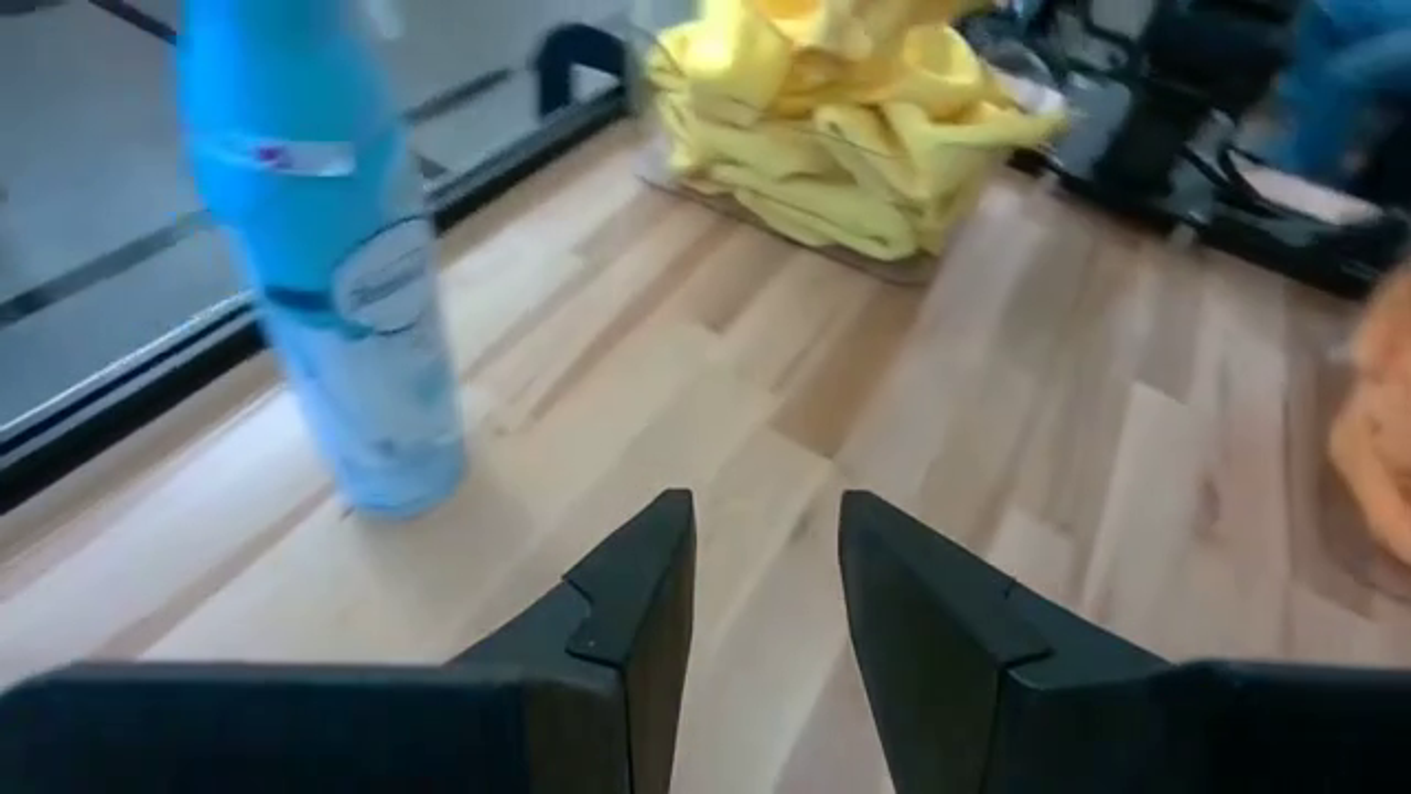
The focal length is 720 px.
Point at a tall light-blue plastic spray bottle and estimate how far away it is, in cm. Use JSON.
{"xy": [296, 133], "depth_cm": 18.1}
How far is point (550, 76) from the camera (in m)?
0.582
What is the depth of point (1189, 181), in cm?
56.4
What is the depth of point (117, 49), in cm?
213.9
